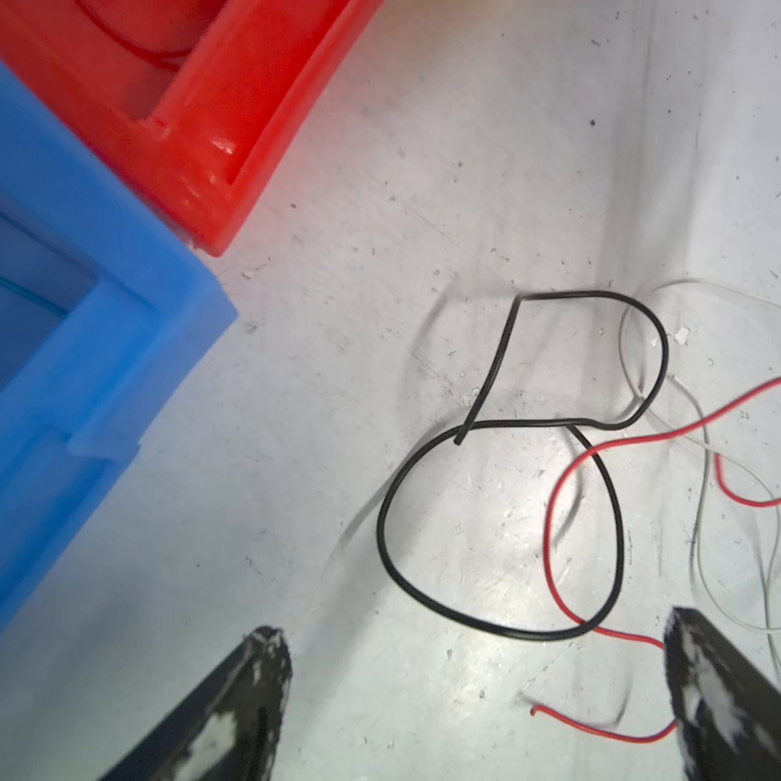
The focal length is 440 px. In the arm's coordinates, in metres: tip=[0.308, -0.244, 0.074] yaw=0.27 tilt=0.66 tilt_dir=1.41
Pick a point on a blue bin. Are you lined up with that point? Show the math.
Blue bin: pixel (36, 310)
Where the gripper would land, going straight down: (401, 573)
Gap right in the image: about -0.103 m
Gap up in the image: about 0.074 m
Image right, in the arm's axes = (cos(yaw), sin(yaw)) = (cos(0.27), sin(0.27)) = (0.964, 0.267)
Image up, in the arm's axes = (-sin(yaw), cos(yaw)) = (-0.267, 0.964)
Move = gap right * image right + gap up * image up = -0.103 * (0.964, 0.267) + 0.074 * (-0.267, 0.964) = (-0.119, 0.044) m
Target = tip + move = (0.308, -0.244) + (-0.119, 0.044) = (0.189, -0.200) m
Length of the move = sqrt((-0.119)^2 + 0.044^2) = 0.127 m
Lined up (within 0.02 m)? 0.127 >= 0.02, so no
